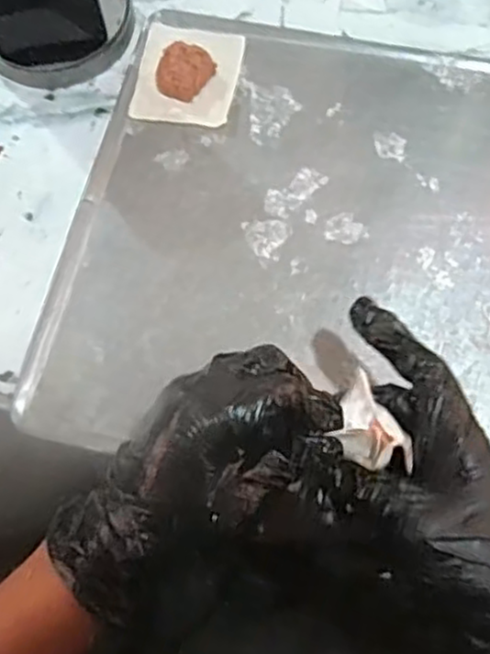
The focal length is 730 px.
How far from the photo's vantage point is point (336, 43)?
53.6 cm

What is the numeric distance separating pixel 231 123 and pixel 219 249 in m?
0.099

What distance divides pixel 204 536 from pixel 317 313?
19.0cm

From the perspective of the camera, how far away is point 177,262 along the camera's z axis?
0.484 m

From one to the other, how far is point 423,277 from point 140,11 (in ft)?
1.010

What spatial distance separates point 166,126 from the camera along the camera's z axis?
1.695 ft

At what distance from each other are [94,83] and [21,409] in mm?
251

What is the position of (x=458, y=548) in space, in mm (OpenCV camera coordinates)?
(88, 91, 306)

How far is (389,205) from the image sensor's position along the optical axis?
48.5 centimetres

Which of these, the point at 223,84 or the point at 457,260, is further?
the point at 223,84

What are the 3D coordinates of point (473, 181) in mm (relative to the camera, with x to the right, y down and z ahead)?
(157, -101, 487)

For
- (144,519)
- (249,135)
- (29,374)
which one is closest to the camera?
(144,519)

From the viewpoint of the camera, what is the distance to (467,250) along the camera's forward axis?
18.56 inches

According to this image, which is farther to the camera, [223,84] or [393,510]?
[223,84]

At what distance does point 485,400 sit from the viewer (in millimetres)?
441

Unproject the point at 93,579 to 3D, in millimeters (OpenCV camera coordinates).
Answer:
(-62, 102, 314)

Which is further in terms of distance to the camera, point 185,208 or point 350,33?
point 350,33

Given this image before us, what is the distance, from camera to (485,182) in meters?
0.486

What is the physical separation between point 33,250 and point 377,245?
229 mm

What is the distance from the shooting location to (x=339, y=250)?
1.562 ft

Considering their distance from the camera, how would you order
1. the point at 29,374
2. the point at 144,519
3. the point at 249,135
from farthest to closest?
the point at 249,135, the point at 29,374, the point at 144,519

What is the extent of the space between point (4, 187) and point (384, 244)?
267 mm

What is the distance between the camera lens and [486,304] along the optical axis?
0.459 m
